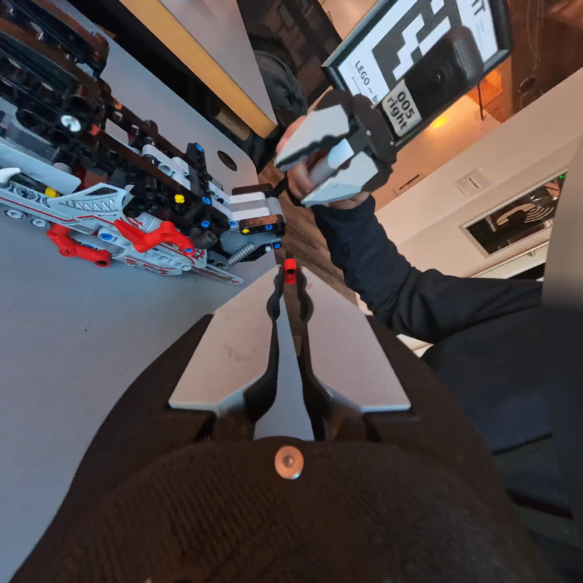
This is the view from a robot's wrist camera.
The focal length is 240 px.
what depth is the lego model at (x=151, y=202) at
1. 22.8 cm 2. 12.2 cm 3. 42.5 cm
2
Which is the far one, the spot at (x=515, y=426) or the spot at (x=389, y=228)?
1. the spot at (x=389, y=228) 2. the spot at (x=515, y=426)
1
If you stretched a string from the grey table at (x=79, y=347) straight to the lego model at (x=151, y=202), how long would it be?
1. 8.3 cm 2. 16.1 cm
1
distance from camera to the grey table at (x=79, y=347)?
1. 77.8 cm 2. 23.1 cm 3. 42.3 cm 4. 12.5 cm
4
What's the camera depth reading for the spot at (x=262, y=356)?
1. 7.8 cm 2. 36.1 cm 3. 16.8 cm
1
